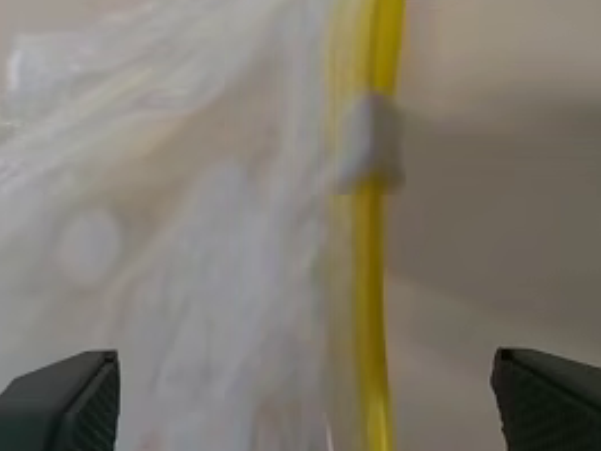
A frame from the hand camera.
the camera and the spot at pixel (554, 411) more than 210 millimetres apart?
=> Nope.
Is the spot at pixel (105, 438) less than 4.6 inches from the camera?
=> Yep.
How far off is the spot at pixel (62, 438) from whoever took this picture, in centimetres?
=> 7.3
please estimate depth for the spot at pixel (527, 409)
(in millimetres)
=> 98
